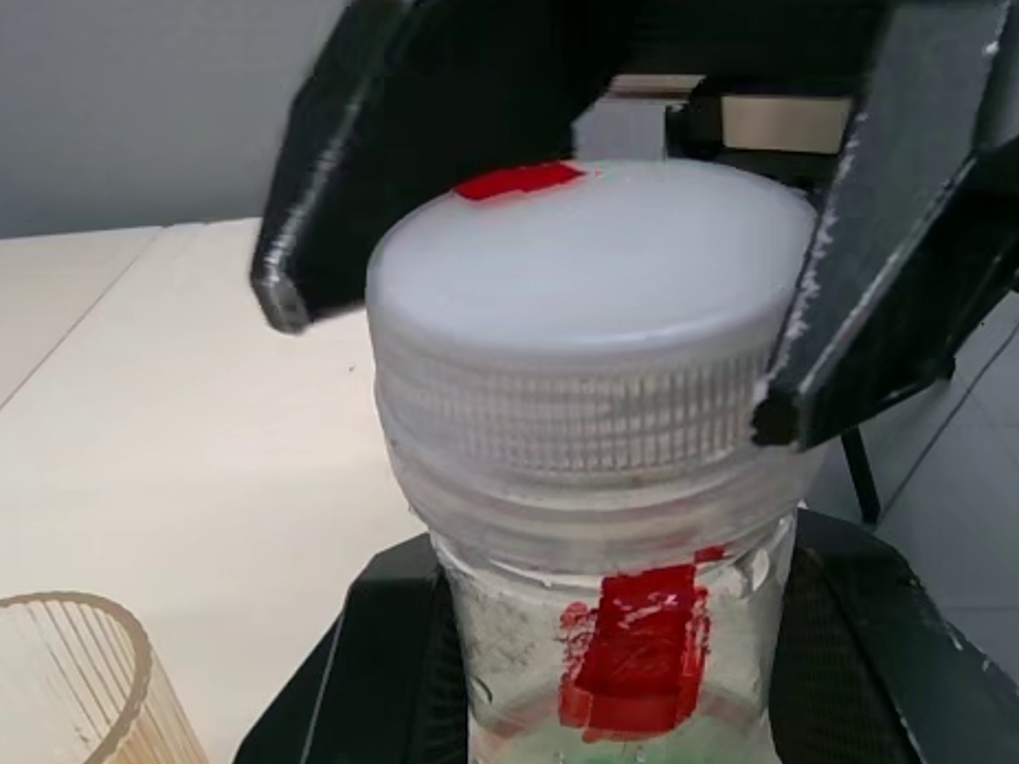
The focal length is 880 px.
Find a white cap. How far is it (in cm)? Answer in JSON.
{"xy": [576, 319], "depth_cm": 5.7}
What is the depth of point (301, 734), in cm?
6.3
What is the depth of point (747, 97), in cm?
10.9
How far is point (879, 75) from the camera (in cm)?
6.4
